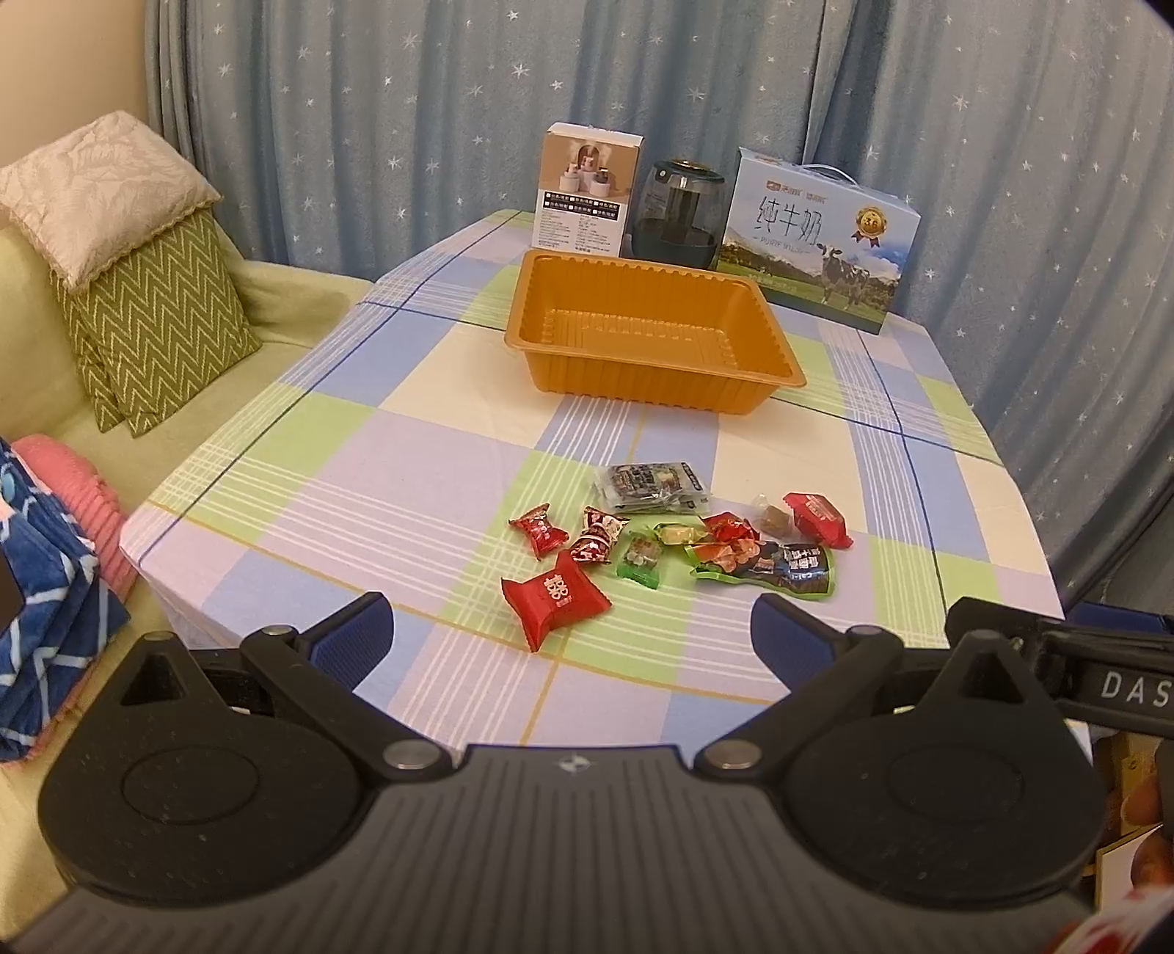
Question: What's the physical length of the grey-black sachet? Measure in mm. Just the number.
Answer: 83

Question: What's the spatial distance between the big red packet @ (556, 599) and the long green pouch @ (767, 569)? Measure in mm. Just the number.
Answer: 153

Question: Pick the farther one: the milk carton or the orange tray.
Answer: milk carton

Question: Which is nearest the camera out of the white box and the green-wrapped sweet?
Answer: green-wrapped sweet

